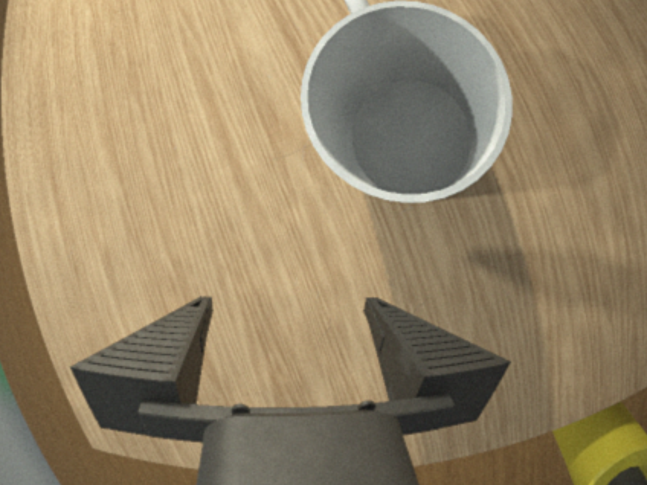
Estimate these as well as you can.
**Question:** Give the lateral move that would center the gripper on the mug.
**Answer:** Right 84 mm

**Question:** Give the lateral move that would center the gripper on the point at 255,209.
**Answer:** Left 20 mm

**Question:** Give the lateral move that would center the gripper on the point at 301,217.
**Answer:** Right 15 mm

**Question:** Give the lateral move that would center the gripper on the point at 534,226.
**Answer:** Right 168 mm

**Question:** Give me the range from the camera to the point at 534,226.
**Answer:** 177 mm

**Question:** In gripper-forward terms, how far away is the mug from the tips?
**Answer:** 97 mm

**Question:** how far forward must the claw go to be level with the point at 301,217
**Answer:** 109 mm

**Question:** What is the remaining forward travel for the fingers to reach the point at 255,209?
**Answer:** 126 mm

